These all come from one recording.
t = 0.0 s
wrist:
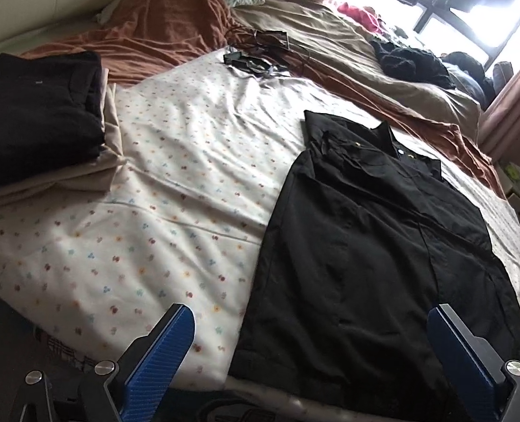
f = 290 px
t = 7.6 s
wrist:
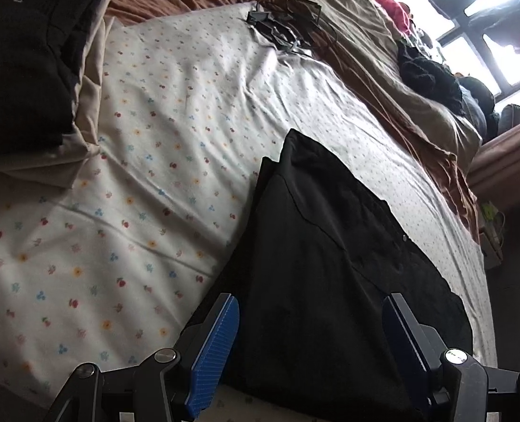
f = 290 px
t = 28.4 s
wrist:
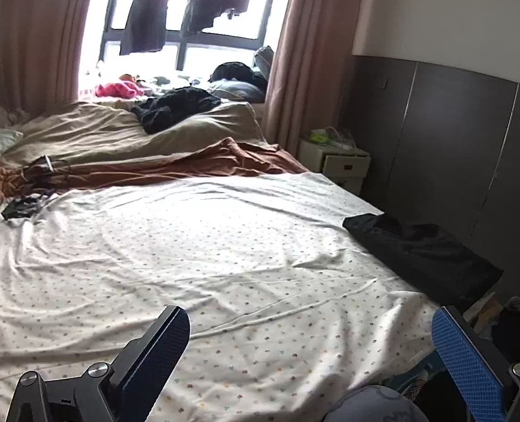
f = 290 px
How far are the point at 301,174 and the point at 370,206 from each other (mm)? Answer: 314
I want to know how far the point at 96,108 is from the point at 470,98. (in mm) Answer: 2056
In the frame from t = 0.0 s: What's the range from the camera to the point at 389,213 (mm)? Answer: 471
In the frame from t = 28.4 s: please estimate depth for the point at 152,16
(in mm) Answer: 1624
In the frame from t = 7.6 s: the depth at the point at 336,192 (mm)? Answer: 394
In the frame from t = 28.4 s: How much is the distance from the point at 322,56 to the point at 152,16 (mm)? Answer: 1264
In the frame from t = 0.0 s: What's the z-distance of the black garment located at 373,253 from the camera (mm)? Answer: 373
